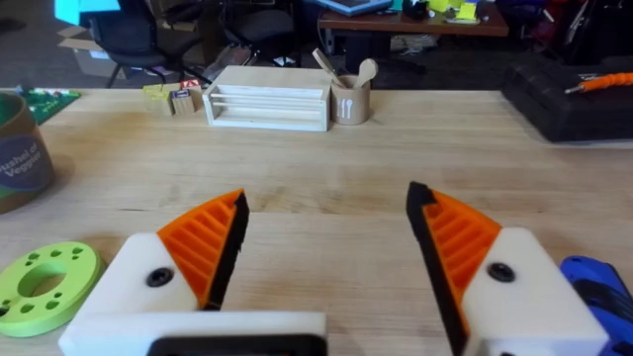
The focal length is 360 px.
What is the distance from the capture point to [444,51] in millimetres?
2940

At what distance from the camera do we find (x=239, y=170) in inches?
18.90

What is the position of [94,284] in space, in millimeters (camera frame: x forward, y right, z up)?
(330, -206, -102)

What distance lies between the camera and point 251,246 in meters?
0.376

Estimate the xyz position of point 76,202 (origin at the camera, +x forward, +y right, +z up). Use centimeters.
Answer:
(43.5, -29.4, -3.5)

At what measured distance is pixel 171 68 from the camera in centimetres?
221.9

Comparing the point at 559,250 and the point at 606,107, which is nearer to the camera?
the point at 559,250

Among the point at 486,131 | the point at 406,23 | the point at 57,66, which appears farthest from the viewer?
the point at 57,66

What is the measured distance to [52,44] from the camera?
3.183 m

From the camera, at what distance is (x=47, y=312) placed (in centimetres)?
29.9

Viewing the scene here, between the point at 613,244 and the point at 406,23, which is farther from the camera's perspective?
the point at 406,23

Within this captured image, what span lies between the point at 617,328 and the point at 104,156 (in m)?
0.593

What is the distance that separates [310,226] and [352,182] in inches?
3.61

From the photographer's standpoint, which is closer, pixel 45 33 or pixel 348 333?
pixel 348 333

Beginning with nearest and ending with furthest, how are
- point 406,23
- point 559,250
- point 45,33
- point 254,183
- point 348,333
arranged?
1. point 348,333
2. point 559,250
3. point 254,183
4. point 406,23
5. point 45,33

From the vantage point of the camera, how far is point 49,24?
365.6 cm

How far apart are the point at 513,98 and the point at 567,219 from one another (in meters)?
0.265

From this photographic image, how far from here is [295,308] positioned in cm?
32.0

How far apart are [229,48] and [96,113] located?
103.72 inches

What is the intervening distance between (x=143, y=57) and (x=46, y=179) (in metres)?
1.920

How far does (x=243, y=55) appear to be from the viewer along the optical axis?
9.568 ft

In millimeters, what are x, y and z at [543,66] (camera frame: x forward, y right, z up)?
(572, 352, 168)

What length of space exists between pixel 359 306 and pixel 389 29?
1270 millimetres
